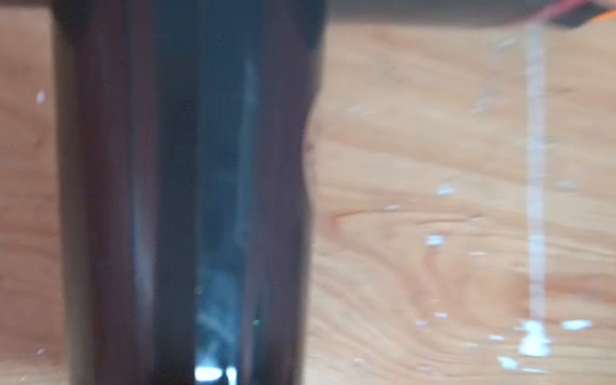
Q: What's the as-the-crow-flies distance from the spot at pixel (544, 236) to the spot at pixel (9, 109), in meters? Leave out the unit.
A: 0.209
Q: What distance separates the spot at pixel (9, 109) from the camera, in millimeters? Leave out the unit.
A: 136
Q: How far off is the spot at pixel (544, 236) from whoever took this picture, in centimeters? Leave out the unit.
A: 21.8
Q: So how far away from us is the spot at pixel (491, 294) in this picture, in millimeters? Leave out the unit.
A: 205
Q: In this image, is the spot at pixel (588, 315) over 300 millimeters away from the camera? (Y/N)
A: N.
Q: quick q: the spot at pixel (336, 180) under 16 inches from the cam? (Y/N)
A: Y.
